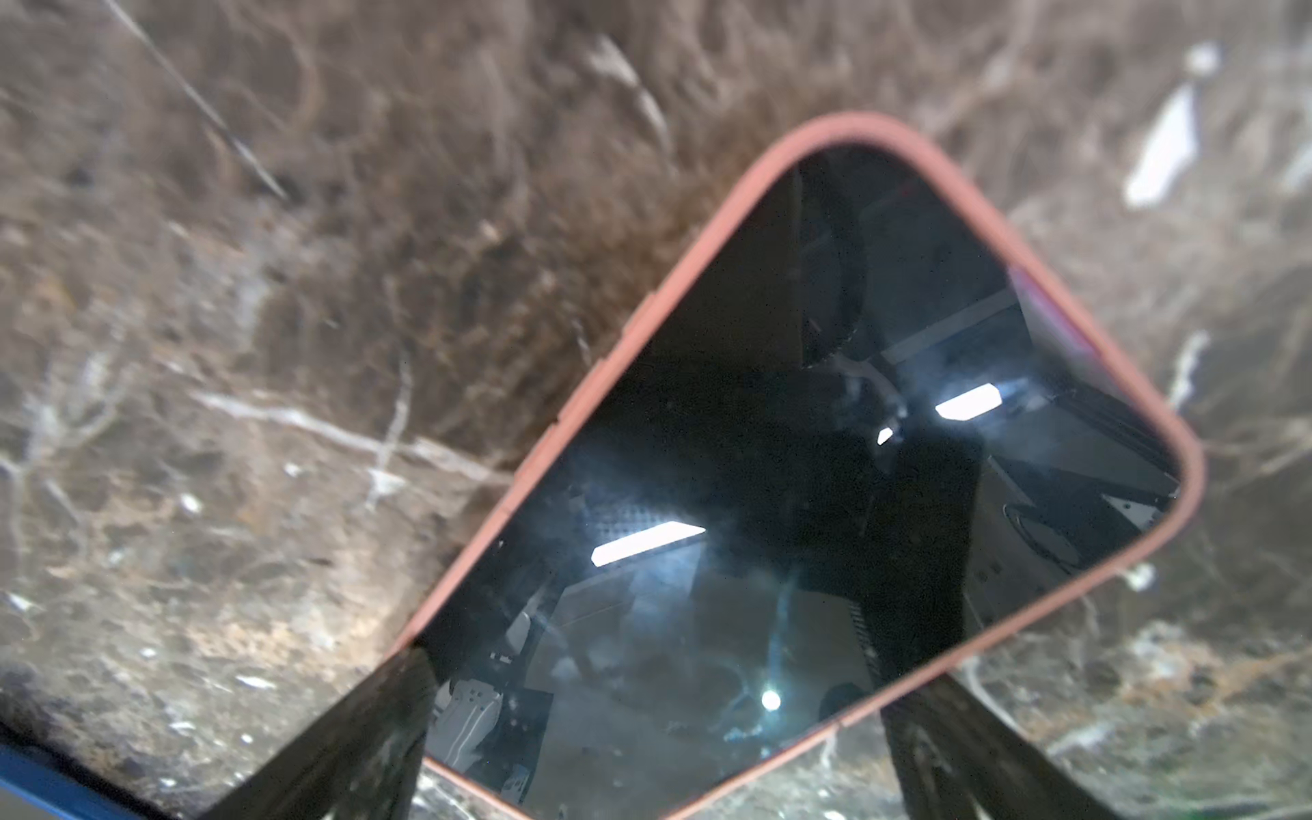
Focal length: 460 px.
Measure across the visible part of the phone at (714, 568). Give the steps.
Actual size ≈ 16.5 cm
Edge pixels: (469, 786), (1049, 272)
Size in pixels = sqrt((1049 - 469)^2 + (786 - 272)^2) = 775 px
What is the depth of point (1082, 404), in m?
0.068
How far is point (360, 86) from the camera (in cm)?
6.0
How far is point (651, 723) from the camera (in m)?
0.107
